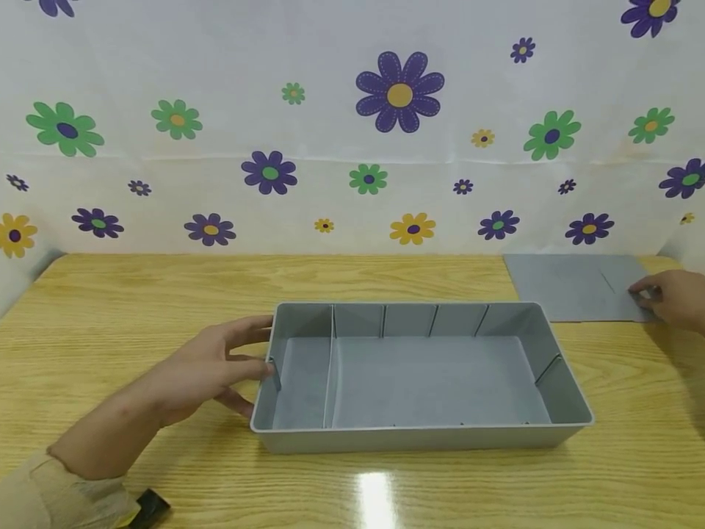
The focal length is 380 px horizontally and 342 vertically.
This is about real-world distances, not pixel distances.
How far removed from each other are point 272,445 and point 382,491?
0.388ft

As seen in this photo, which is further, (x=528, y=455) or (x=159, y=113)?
(x=159, y=113)

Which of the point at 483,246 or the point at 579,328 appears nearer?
the point at 579,328

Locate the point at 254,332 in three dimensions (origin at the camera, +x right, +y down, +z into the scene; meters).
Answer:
(-0.102, 0.080, 0.405)

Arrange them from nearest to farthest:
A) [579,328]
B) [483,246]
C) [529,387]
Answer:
[529,387] → [579,328] → [483,246]

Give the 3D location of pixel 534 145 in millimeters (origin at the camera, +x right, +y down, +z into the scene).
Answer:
(235, -170, 468)

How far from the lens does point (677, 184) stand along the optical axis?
0.497 m

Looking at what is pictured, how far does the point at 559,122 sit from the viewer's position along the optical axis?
17.87 inches

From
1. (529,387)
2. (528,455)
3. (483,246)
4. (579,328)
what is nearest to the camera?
(528,455)

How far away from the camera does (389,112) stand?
0.435 m

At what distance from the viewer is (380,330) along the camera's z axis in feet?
1.546

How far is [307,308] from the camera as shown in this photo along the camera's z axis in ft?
1.453

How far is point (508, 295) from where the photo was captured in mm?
540

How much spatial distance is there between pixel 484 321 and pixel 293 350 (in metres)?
0.244

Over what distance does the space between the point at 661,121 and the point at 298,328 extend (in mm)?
537

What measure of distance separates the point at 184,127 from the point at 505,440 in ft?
1.729

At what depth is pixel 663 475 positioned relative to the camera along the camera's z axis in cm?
35.4

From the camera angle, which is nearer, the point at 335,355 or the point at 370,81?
the point at 370,81

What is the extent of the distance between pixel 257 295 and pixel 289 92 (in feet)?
0.960

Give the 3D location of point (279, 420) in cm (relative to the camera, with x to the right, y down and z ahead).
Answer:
(-7.8, 18.7, 41.2)

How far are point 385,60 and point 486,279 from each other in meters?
0.358

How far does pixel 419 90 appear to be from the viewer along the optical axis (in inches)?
16.43

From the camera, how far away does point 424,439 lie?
387 mm
